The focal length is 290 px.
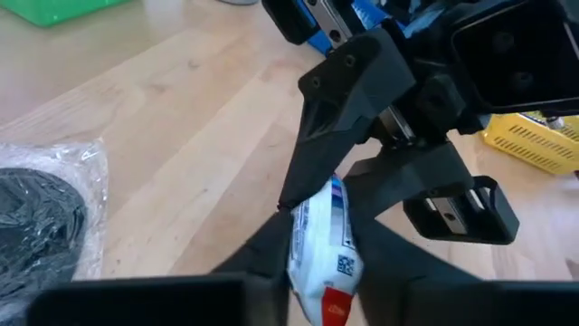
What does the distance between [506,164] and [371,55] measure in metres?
0.358

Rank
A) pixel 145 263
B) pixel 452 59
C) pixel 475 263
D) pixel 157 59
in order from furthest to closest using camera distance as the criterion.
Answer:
pixel 157 59
pixel 475 263
pixel 145 263
pixel 452 59

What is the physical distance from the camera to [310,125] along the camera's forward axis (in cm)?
11.9

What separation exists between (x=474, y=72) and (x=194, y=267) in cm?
17.1

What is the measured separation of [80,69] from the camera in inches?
9.07

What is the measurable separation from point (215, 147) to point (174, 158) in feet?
0.106

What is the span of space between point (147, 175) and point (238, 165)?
0.063 meters

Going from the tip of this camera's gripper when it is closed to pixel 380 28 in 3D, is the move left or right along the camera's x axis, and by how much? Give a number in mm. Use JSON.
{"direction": "right", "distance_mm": 24}

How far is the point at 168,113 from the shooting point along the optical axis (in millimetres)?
232

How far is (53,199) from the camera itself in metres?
0.156

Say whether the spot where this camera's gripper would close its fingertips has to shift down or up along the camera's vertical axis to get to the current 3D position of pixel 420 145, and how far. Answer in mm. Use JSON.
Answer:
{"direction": "up", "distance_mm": 29}

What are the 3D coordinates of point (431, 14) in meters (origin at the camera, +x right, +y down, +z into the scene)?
(0.063, -0.068, 0.131)

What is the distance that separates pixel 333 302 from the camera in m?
0.075

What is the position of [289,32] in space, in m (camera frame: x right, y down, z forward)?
(-0.001, -0.069, 0.150)

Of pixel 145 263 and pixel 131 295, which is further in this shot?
pixel 145 263

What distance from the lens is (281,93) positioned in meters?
0.299

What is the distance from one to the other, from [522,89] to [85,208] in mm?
224

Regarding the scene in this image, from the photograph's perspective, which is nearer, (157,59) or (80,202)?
(80,202)

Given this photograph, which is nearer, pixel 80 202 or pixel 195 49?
pixel 80 202

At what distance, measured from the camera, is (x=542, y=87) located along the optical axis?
113 millimetres

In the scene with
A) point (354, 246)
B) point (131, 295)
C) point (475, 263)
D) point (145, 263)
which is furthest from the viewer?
point (475, 263)

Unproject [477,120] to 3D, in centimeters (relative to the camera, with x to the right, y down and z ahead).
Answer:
(8.5, -2.1, 13.3)

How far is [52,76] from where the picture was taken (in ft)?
0.710

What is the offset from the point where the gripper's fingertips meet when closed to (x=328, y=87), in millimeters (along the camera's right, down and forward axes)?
(5, -52, 13)

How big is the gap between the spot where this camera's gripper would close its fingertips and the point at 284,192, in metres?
0.016

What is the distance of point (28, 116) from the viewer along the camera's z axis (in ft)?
0.625

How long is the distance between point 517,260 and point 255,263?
296 mm
